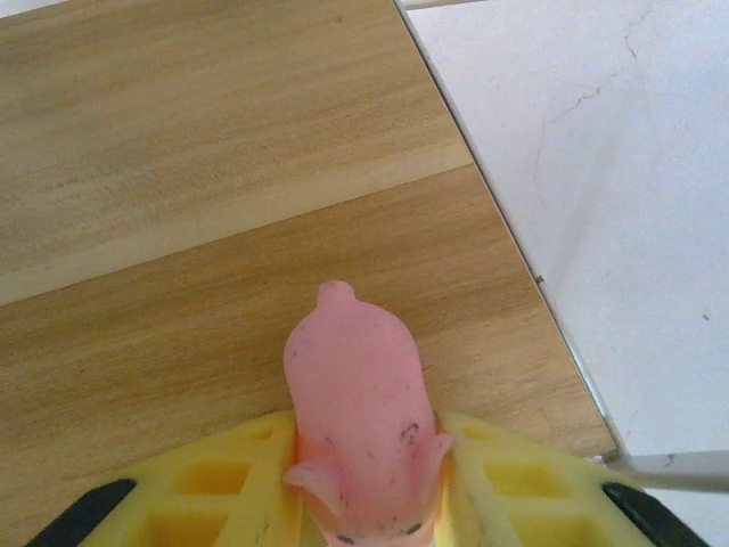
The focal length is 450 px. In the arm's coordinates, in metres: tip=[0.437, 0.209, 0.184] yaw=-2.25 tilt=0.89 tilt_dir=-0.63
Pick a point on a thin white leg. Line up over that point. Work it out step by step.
Thin white leg: pixel (672, 462)
Where the gripper would land: (368, 433)
Offset right in the picture ≈ 0.153 m
Offset up in the picture ≈ -0.001 m
Picture right, in the arm's axes = (cos(yaw), sin(yaw)) = (cos(-2.25), sin(-2.25)) = (-0.628, -0.778)
Picture up, in the arm's axes = (-sin(yaw), cos(yaw)) = (0.778, -0.628)
Move = offset right × picture right + offset up × picture up = 0.153 × (-0.628, -0.778) + (-0.001) × (0.778, -0.628) = (-0.097, -0.118) m
Target = tip + move = (0.437, 0.209) + (-0.097, -0.118) = (0.340, 0.091) m
Distance to move = √((-0.097)² + (-0.118)²) = 0.153 m
Lined up before the move (within 0.02 m)? 0.153 ≥ 0.02, so no
